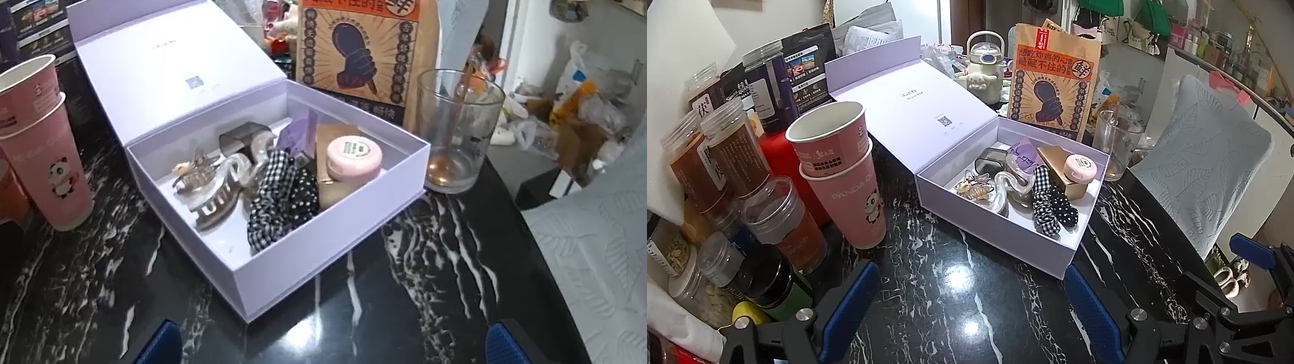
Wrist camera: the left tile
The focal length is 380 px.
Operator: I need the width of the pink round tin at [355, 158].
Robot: Roughly 48 millimetres.
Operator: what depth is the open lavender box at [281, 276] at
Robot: It's 275 millimetres away.
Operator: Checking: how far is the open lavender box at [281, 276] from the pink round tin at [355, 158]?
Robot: That's roughly 117 millimetres.
